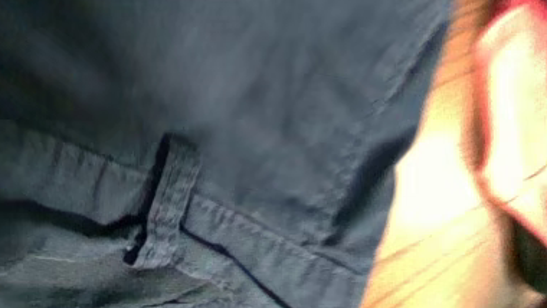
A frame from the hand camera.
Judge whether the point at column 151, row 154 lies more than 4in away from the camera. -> Yes
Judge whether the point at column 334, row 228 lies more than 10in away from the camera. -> No
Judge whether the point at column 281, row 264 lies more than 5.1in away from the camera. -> Yes
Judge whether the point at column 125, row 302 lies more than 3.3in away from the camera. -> Yes
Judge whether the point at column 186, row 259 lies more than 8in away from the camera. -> No
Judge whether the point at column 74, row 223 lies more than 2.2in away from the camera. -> Yes
